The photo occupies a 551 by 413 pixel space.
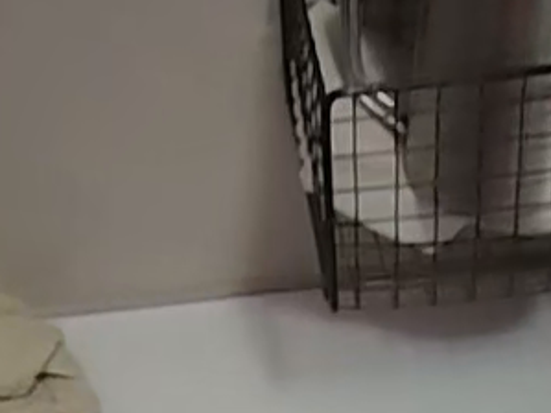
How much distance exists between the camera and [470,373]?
0.495 m

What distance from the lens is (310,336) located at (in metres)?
0.529

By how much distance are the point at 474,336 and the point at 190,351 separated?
0.449 ft

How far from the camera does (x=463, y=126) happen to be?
0.336 m

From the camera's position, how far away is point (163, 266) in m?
0.599

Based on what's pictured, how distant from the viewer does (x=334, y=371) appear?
1.671ft

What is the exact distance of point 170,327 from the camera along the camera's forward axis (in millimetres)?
543

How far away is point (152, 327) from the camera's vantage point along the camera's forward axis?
1.782 feet

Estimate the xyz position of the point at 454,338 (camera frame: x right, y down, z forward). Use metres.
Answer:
(0.085, 0.063, 0.522)

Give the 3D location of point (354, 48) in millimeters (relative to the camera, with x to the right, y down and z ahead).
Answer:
(31, -63, 432)

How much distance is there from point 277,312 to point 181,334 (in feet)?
0.161

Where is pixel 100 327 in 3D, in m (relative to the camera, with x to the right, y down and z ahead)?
(-0.088, 0.061, 0.544)

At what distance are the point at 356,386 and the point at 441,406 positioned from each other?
4.1 cm

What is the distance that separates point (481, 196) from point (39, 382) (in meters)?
0.233

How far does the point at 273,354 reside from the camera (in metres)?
0.521

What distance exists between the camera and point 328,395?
497 mm
